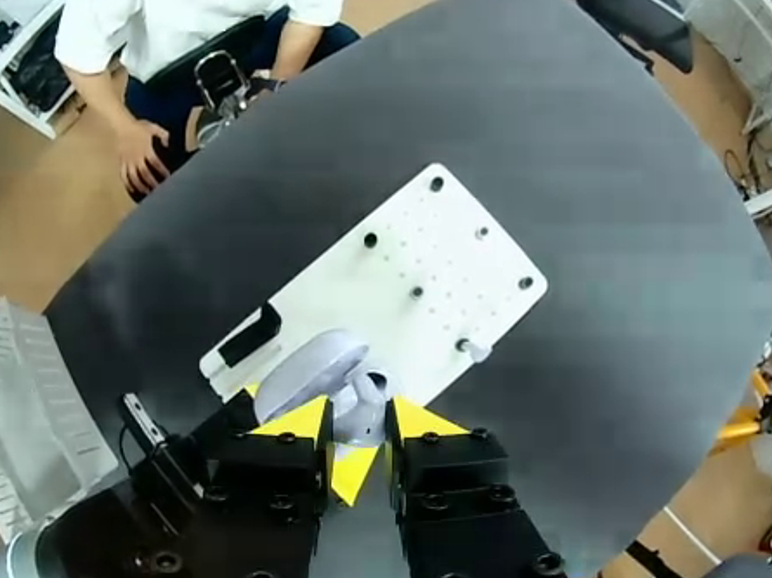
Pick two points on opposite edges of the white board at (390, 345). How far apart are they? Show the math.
Real size ≈ 16.0 cm
Edges: (317, 259), (434, 398)
Apparent size = √((434 − 317)² + (398 − 259)²) = 182 px
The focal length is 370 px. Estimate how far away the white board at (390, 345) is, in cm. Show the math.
Distance = focal length × real size / apparent size = 370 × 16.0 / 182 = 32.5 cm
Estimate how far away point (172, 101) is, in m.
0.707
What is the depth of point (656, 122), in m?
0.347
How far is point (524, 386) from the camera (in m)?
0.304
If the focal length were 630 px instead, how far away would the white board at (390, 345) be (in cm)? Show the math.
Distance = focal length × real size / apparent size = 630 × 16.0 / 182 = 55.4 cm
